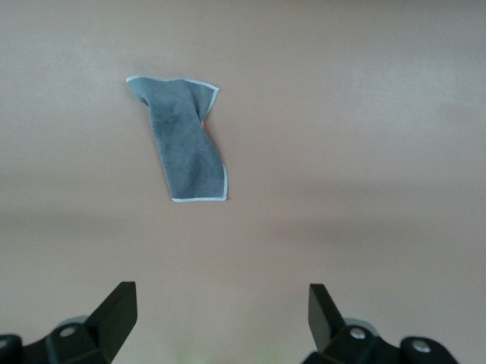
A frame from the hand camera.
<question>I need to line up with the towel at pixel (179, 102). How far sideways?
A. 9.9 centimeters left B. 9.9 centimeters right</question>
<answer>A. 9.9 centimeters left</answer>
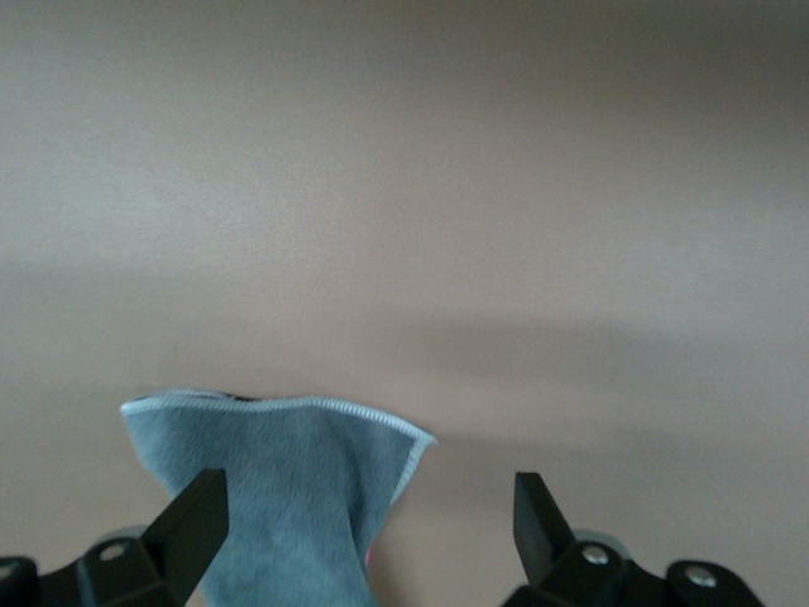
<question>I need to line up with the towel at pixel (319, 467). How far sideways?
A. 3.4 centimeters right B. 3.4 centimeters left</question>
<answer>B. 3.4 centimeters left</answer>
